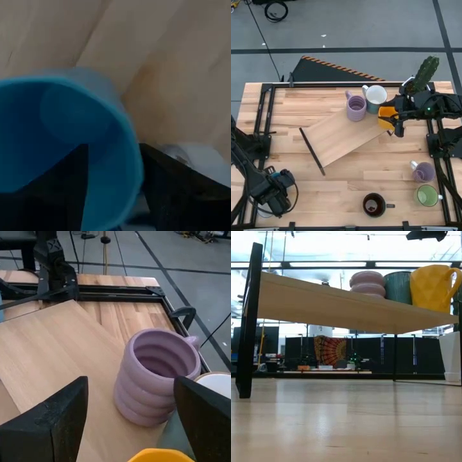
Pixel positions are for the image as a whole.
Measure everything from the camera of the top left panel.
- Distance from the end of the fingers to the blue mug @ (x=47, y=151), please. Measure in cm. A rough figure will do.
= 6
